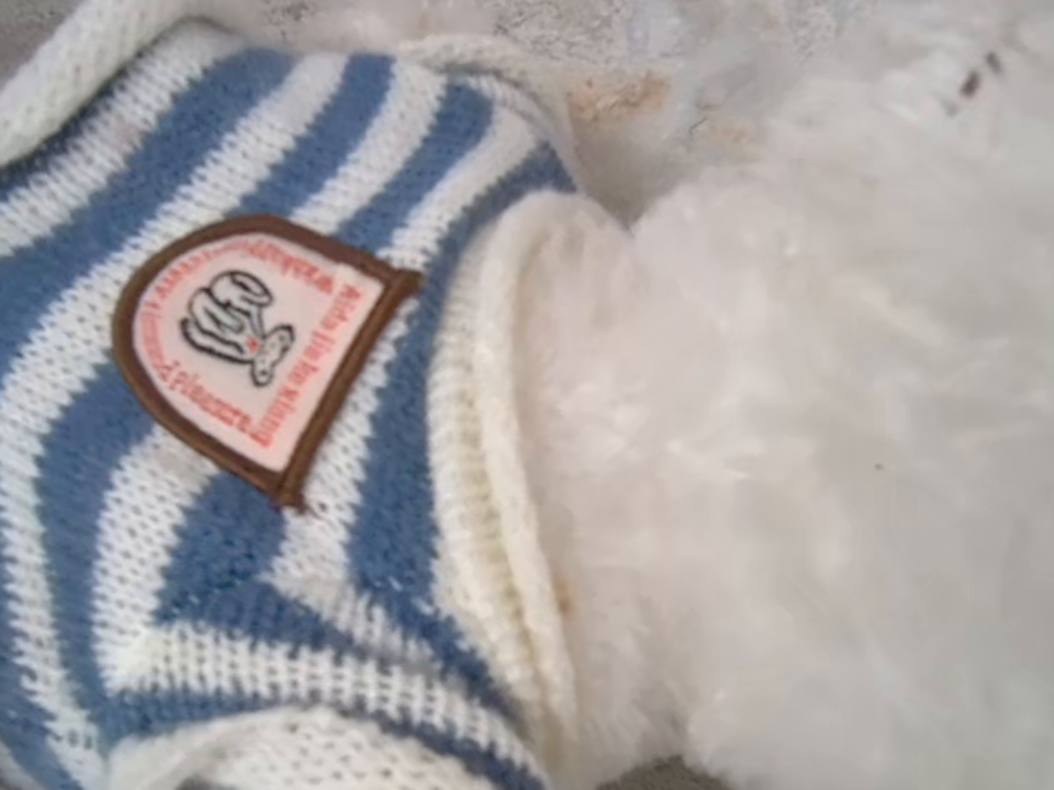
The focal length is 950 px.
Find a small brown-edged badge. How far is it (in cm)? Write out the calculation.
Location: (251, 315)
Endpoints: (187, 442), (302, 228)
Apparent size = sqrt((302 - 187)^2 + (442 - 228)^2) = 243 px
Actual size ≈ 3.3 cm
Depth = focal length * actual size / apparent size = 950 * 3.3 / 243 = 12.9 cm
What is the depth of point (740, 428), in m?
0.111
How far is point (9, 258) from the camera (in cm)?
13.8
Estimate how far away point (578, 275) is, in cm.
11.9
